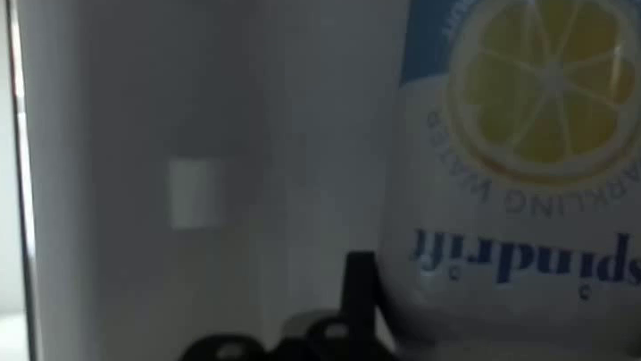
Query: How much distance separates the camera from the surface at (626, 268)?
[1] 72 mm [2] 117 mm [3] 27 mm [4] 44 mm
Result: 2
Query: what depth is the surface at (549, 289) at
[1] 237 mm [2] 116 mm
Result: 2
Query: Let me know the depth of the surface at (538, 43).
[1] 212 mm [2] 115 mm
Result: 2
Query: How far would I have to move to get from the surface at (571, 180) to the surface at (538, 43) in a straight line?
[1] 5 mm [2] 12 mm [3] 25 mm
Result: 3
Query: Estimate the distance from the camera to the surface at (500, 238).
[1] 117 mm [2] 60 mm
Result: 1
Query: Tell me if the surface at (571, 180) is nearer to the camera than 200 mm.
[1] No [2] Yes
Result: 2
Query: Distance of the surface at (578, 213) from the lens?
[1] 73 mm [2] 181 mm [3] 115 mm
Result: 3
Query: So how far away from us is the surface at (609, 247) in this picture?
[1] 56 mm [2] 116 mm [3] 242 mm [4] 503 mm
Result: 2
